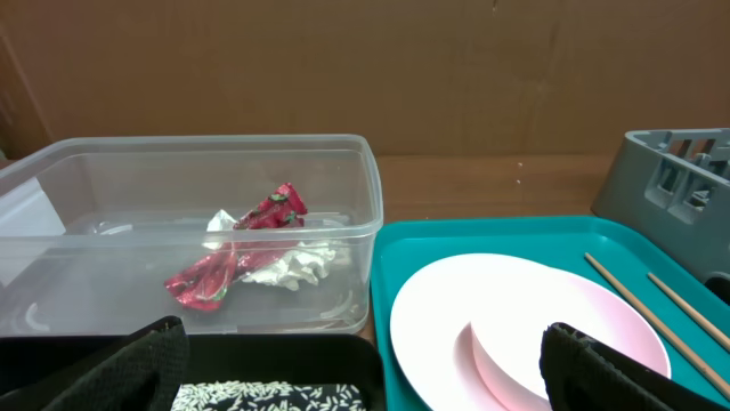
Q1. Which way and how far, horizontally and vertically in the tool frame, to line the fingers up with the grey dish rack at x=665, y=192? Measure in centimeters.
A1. right by 31.5; down by 8.4

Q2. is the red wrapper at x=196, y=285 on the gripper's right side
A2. Nope.

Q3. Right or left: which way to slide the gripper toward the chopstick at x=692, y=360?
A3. right

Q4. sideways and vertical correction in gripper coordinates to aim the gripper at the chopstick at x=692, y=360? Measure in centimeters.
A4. right by 24.7; down by 15.4

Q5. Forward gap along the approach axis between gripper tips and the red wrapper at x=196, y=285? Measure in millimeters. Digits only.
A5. 140

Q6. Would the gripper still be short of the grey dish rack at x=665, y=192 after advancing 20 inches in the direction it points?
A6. Nope.

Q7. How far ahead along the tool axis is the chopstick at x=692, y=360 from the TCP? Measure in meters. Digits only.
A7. 0.128

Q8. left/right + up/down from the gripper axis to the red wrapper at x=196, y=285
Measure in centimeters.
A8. left by 12.0; down by 9.4

